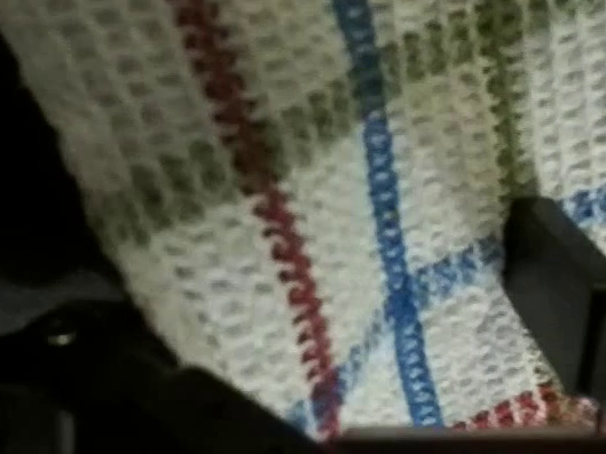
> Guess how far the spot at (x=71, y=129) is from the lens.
About 0.115m.
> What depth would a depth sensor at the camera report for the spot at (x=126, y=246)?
About 0.123m.
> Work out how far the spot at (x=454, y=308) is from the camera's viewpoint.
About 0.170m.
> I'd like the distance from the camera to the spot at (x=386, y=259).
About 0.158m.
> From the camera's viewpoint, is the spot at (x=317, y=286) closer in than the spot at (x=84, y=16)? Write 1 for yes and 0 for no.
0
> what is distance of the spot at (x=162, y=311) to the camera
About 0.128m.
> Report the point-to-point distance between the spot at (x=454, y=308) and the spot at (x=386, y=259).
About 0.021m.
